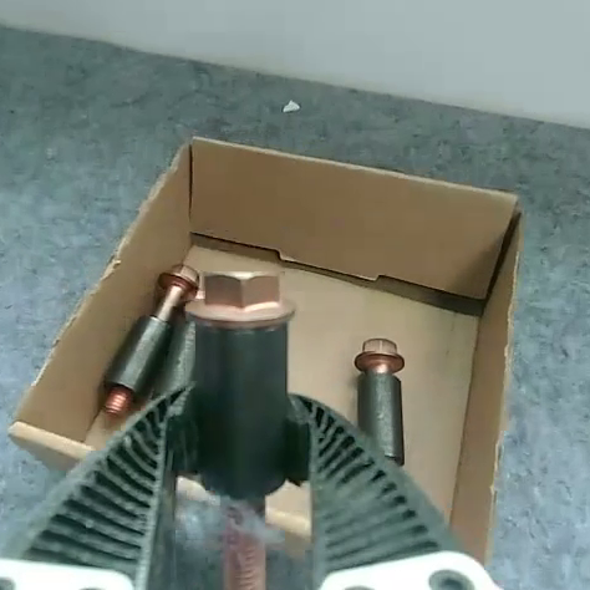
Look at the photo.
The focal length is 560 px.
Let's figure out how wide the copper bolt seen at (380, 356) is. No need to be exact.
Approx. 2 cm.
